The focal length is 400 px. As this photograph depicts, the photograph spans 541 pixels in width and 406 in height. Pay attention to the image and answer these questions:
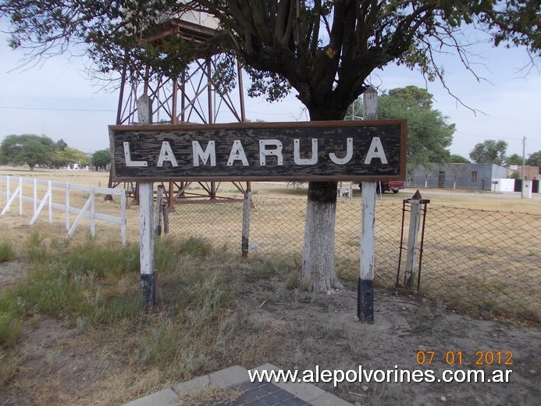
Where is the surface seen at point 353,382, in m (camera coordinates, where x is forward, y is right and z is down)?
(2.99, 0.63, 1.36)

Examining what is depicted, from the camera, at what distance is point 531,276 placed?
6.30 meters

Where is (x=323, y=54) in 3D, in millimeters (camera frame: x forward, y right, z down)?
(4656, 625, -1752)

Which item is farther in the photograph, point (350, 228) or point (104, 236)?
point (350, 228)

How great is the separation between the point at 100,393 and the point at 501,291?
497cm

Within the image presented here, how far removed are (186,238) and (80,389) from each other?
527 centimetres

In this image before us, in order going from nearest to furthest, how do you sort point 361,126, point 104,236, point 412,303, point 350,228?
point 361,126 → point 412,303 → point 104,236 → point 350,228

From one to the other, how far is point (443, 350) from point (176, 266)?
358cm

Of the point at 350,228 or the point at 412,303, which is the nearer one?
the point at 412,303

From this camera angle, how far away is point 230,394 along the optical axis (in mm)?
2697

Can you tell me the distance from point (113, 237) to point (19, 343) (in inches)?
224

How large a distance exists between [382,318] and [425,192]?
40.2 meters

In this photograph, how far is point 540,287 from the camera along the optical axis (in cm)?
565

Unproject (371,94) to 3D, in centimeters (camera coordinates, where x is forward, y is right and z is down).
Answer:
(397, 102, -109)

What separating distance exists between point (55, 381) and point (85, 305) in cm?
115

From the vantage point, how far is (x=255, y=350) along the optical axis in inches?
134

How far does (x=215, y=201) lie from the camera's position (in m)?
16.2

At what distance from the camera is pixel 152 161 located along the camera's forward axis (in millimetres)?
4168

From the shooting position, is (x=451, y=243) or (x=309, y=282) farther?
(x=451, y=243)

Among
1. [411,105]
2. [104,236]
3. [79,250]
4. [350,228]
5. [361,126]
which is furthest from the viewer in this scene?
[411,105]

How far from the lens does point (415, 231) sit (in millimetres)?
5164

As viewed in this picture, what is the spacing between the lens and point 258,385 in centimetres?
287

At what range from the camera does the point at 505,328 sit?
407 centimetres
